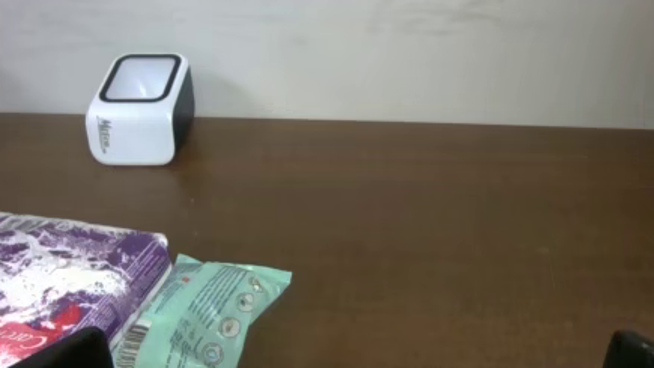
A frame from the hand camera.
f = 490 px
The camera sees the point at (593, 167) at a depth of 0.511 metres.
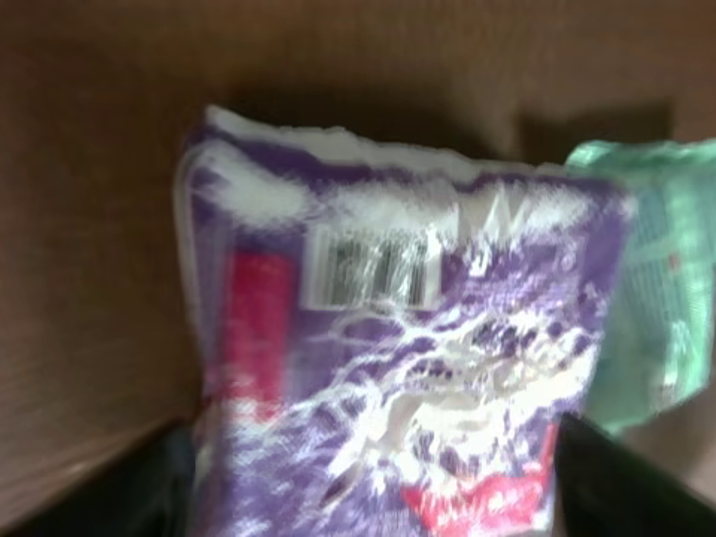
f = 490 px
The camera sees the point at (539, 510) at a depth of 0.160 metres.
